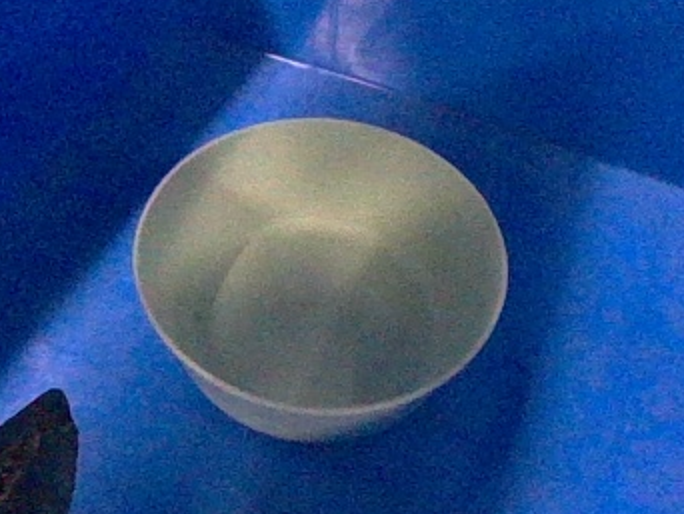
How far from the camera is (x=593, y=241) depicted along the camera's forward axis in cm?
33.3

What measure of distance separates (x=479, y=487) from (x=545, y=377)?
52mm

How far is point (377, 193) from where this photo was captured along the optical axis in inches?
11.81

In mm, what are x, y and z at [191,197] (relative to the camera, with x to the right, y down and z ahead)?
(-52, -21, 274)

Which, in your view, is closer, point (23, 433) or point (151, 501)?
point (23, 433)

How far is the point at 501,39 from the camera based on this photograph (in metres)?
0.338

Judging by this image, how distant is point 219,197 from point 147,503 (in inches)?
4.20

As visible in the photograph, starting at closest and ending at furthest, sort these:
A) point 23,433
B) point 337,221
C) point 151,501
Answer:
point 23,433
point 151,501
point 337,221

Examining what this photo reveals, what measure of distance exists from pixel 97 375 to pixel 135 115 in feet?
0.437

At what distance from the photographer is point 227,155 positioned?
28.2 cm

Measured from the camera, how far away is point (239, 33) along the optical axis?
1.265 ft

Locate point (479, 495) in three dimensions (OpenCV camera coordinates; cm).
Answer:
(4.4, 7.6, 25.8)

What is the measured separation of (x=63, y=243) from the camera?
0.999 feet

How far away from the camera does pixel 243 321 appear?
0.950ft

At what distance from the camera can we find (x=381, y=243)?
0.308m

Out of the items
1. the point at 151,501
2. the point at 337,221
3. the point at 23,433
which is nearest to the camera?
the point at 23,433

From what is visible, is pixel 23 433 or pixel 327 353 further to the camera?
pixel 327 353

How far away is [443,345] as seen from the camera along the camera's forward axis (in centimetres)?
26.6

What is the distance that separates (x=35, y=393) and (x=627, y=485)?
0.199 metres

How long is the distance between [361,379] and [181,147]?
134mm

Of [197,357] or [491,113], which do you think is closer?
[197,357]

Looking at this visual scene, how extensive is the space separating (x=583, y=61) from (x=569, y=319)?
10.9 centimetres

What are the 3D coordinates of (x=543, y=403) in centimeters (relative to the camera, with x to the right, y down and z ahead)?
(7.1, 5.1, 28.2)
